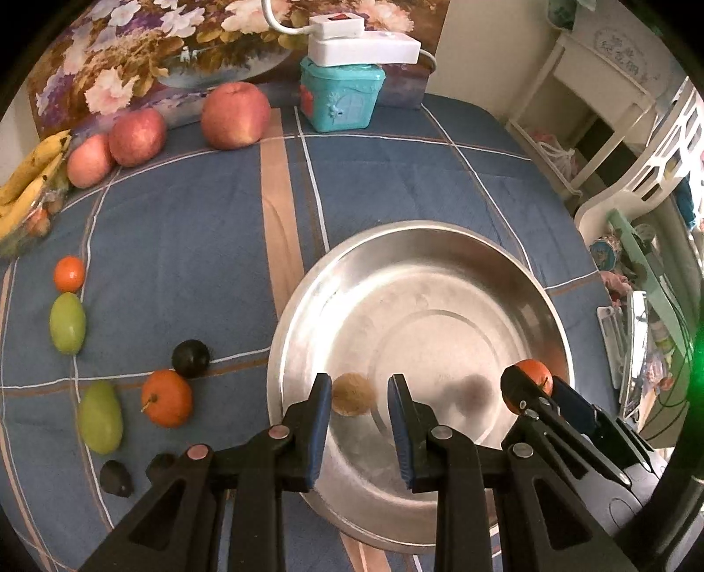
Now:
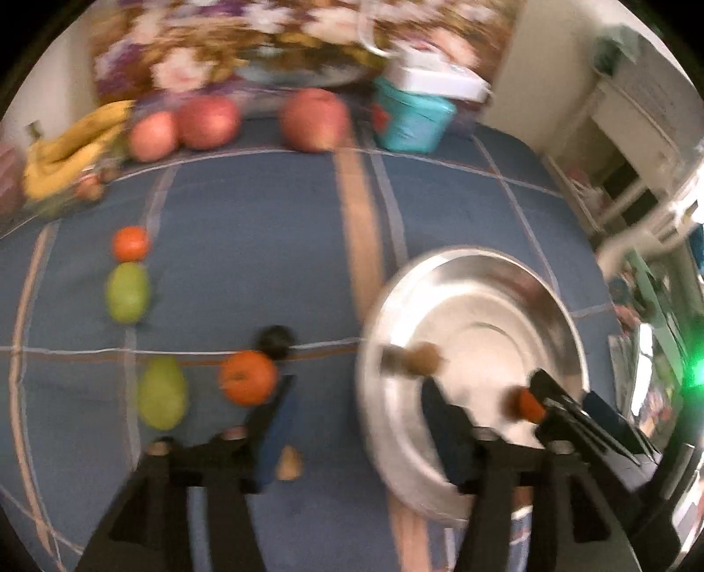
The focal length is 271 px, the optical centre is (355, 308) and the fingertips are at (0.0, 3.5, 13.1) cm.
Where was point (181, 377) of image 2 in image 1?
[115, 401]
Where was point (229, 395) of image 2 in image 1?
[150, 417]
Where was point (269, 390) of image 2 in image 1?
[181, 410]
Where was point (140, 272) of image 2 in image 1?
[77, 300]
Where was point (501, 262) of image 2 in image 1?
[448, 235]
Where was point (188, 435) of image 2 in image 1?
[131, 458]
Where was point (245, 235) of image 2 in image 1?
[165, 248]
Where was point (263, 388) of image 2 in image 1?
[176, 408]
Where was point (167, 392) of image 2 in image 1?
[100, 418]
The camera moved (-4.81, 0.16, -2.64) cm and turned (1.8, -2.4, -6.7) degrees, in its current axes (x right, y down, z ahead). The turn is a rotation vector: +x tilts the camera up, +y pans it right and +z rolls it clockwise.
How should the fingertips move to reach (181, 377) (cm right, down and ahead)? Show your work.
Same point in image 1: (115, 401)
Lens distortion: too large to triangulate
Estimated depth ≈ 15.1 cm
Right of the camera ≈ -11.8 cm
Down from the camera ≈ 4.6 cm
Offset = (right, down, depth) − fingertips = (-11.8, 4.6, 15.1) − (0.0, 3.5, 13.1) = (-11.8, 1.1, 2.0) cm
Would the fingertips close on that exact spot? no
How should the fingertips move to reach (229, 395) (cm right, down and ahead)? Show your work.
Same point in image 1: (150, 417)
Lens distortion: too large to triangulate
Estimated depth ≈ 15.3 cm
Right of the camera ≈ -8.1 cm
Down from the camera ≈ 5.6 cm
Offset = (right, down, depth) − fingertips = (-8.1, 5.6, 15.3) − (0.0, 3.5, 13.1) = (-8.1, 2.1, 2.2) cm
Would the fingertips close on that exact spot? no
